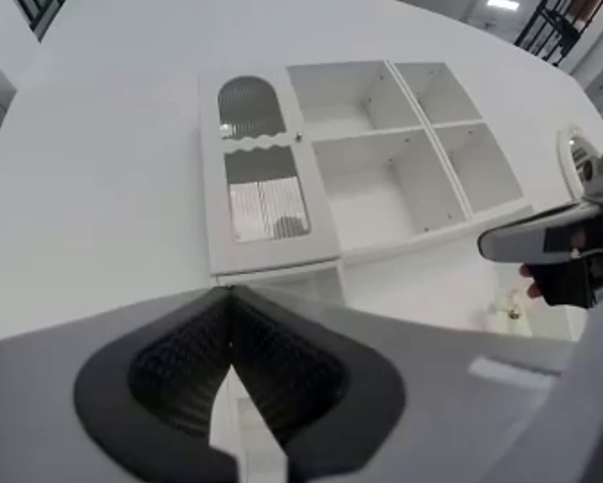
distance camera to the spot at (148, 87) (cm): 93.2
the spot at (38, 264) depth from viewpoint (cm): 70.8
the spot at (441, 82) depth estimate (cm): 98.2
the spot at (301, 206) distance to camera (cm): 65.4
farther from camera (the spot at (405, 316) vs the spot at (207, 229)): spot at (405, 316)
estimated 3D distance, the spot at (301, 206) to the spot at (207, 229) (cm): 22.7
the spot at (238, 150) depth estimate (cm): 66.4
